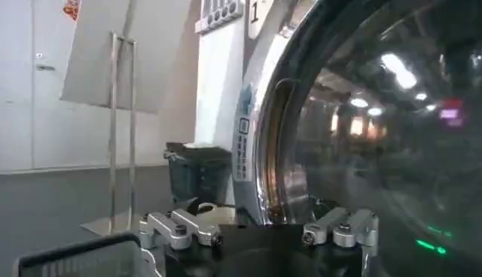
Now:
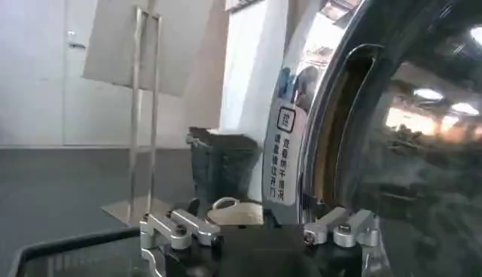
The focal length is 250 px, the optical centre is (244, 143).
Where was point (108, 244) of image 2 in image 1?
[98, 250]
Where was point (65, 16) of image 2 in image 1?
[33, 39]
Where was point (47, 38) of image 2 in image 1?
[13, 60]
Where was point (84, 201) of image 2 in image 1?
[63, 221]
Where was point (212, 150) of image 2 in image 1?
[189, 162]
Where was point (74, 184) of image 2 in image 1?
[50, 207]
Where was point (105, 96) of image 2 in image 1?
[77, 117]
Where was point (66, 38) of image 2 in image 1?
[34, 60]
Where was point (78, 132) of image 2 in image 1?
[49, 154]
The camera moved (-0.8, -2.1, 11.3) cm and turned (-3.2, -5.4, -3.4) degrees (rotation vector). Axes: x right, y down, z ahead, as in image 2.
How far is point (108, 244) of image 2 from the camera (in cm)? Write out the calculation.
Match in image 1: (98, 250)
Lens distortion: small
Corrected for the turn = (98, 250) rotated by (3.2, 5.4, 3.4) degrees = (125, 222)
Shift in y = 222 − 244 = -22 px
Pixels from centre = 222 − 143 = 79 px
Depth = (focal length × move down − pixels from centre × move ahead) ÷ shift = (250 × (-2.1) − 79 × 11.3) ÷ (-22) = (-525 − 892.7) ÷ (-22) = -1417.7 ÷ (-22) = 64.4 cm
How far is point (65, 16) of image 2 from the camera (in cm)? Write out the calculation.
Match in image 1: (33, 39)
Lens distortion: small
Corrected for the turn = (33, 39) rotated by (3.2, 5.4, 3.4) degrees = (72, 19)
Shift in x = 72 − 65 = 7 px, too small to triangulate
Estimated depth ≈ 249.5 cm
